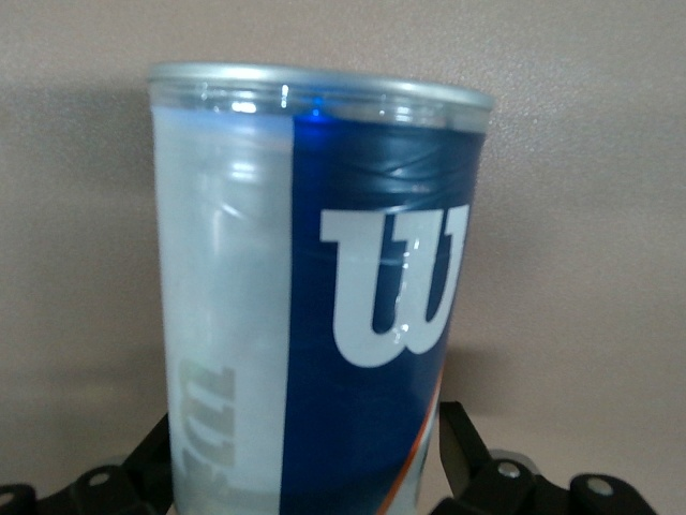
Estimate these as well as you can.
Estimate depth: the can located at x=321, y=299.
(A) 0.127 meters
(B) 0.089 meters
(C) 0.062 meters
B
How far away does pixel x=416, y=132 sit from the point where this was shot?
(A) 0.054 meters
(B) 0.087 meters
B
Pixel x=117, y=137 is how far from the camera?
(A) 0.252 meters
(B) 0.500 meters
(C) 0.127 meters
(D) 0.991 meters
C
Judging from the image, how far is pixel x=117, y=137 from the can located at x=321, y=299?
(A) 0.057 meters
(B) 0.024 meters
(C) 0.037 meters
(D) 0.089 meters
D
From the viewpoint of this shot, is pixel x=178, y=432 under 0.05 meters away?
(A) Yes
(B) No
B
